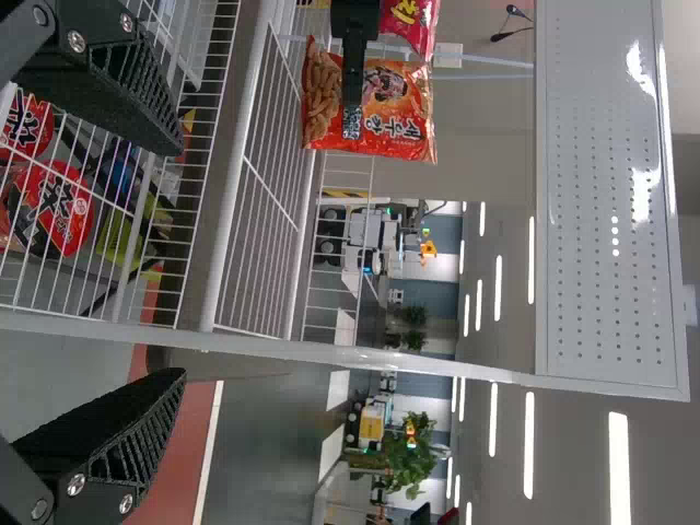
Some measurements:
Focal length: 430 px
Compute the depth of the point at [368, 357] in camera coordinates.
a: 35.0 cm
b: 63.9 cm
a: 35.0 cm
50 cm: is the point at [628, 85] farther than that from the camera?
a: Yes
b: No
a: Yes
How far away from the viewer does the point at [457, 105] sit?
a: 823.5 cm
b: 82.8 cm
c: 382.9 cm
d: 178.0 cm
d: 178.0 cm
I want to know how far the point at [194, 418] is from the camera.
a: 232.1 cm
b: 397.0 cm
a: 232.1 cm
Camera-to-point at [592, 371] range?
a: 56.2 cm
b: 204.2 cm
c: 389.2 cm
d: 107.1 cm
a: 56.2 cm
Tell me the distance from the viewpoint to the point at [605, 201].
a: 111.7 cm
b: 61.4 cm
b: 61.4 cm
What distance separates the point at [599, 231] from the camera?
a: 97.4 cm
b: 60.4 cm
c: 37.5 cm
b: 60.4 cm
